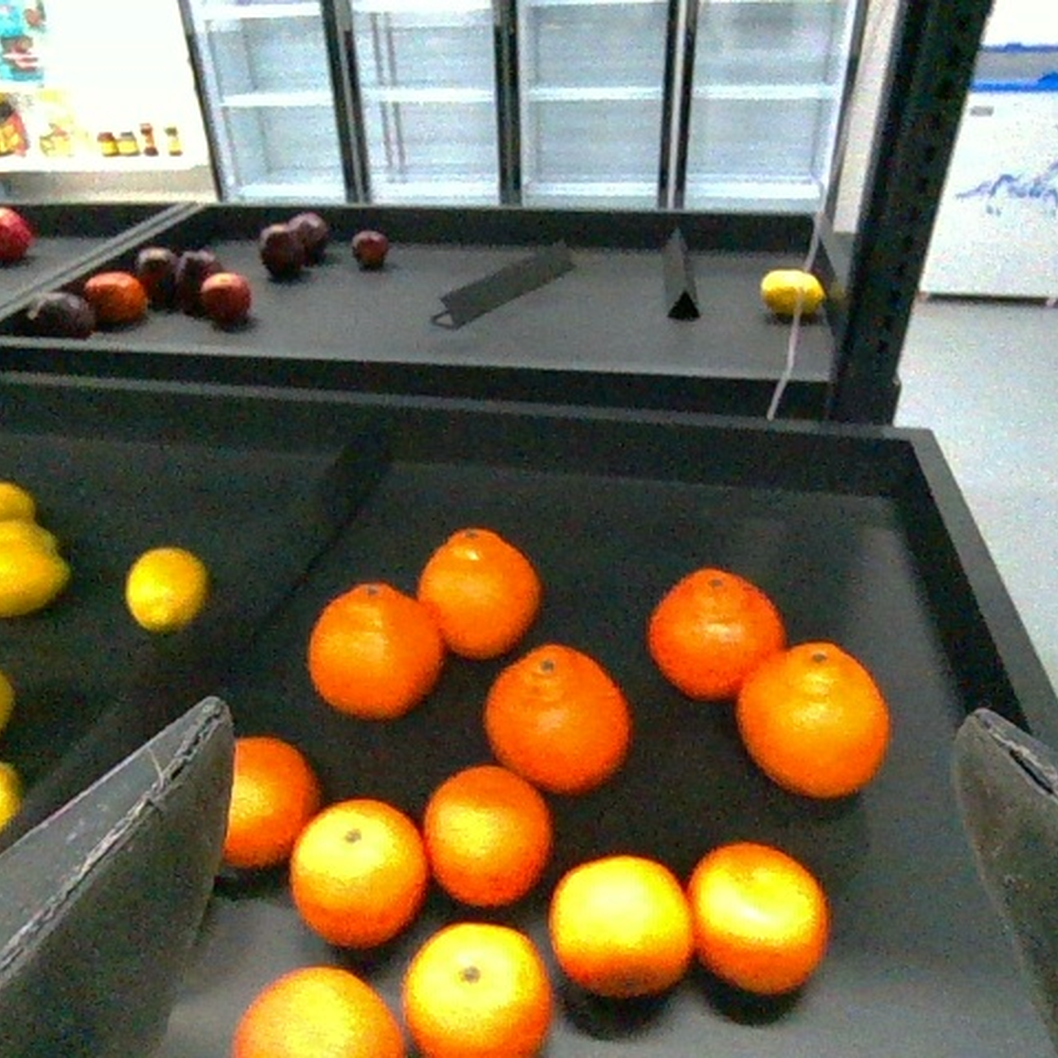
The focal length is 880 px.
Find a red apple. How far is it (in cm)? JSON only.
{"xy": [223, 292], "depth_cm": 128.3}
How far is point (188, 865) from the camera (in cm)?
8.7
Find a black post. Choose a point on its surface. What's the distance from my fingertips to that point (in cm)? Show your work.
Where the fingertips would meet: at (589, 737), depth ≈ 10.0 cm
Black post: at (909, 197), depth ≈ 81.2 cm
Ahead = object depth - fingertip depth = 81.2 - 10.0 = 71.2 cm
Right of the fingertips ≈ 35.4 cm
Down from the fingertips ≈ -34.2 cm
Distance = √(ahead² + right² + down²) = √(71.2² + 35.4² + (-34.2)²) = 86.6 cm
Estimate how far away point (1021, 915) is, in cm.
8.8
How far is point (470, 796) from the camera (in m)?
0.51
